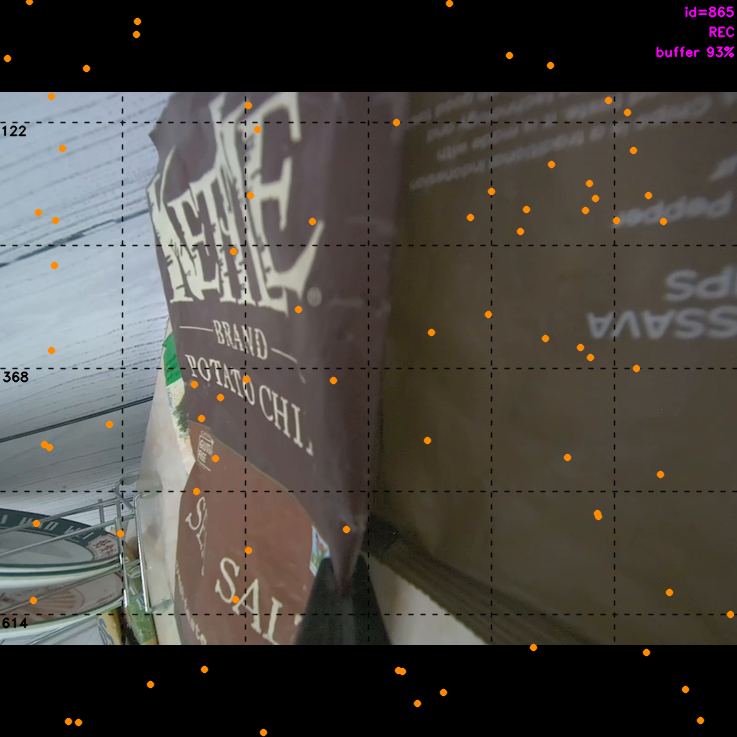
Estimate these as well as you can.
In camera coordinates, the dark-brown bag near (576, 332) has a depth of 0.07 meters.
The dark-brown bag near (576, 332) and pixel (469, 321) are 0.02 meters apart.
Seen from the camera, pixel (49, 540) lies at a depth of 0.28 meters.
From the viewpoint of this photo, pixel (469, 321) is 0.08 meters away.
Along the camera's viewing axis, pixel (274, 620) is 0.11 meters out.
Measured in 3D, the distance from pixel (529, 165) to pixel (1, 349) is 0.35 meters.
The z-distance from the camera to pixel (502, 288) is 0.08 meters.
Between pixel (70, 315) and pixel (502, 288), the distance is 0.31 meters.
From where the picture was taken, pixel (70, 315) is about 0.23 meters away.
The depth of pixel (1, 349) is 0.22 meters.
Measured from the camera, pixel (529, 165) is 0.07 meters away.
